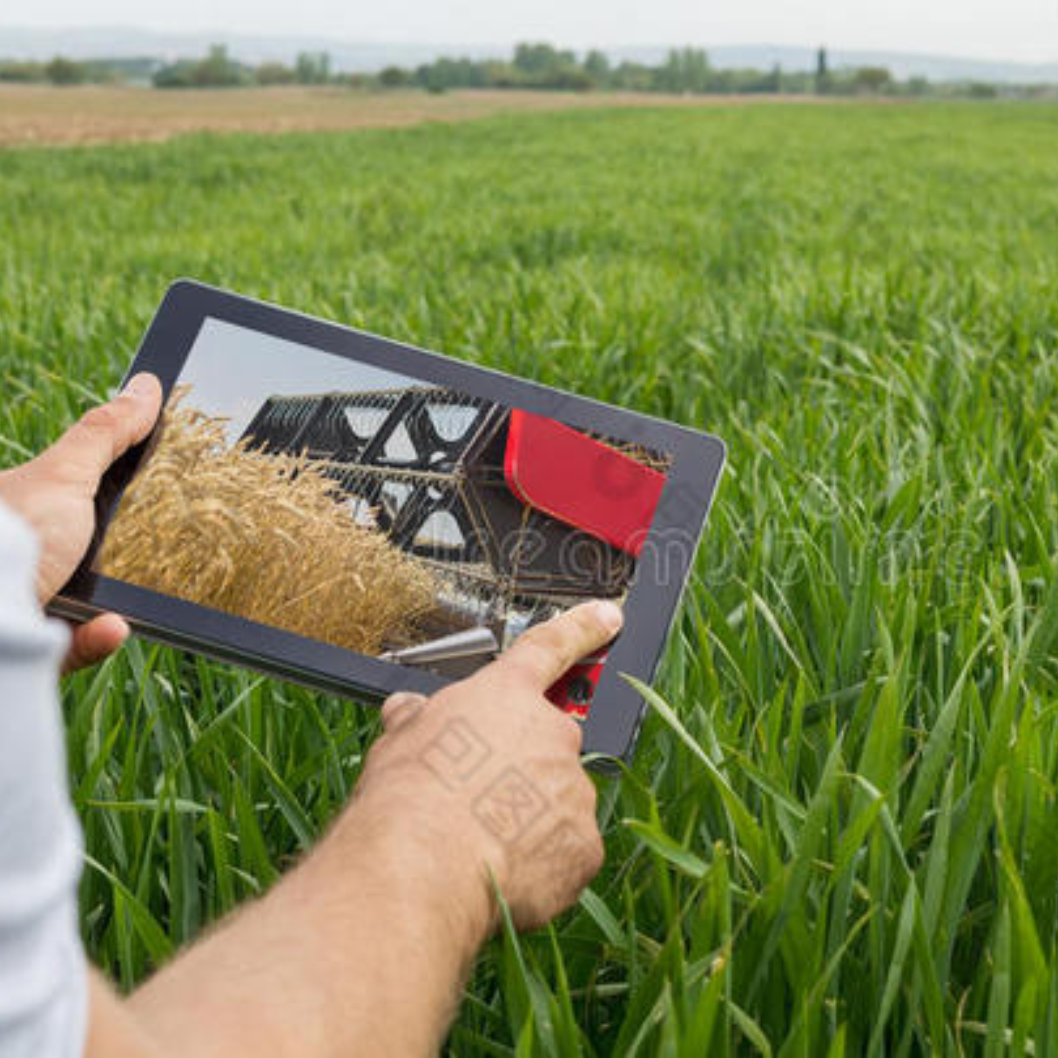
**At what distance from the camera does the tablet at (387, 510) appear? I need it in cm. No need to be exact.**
72 centimeters

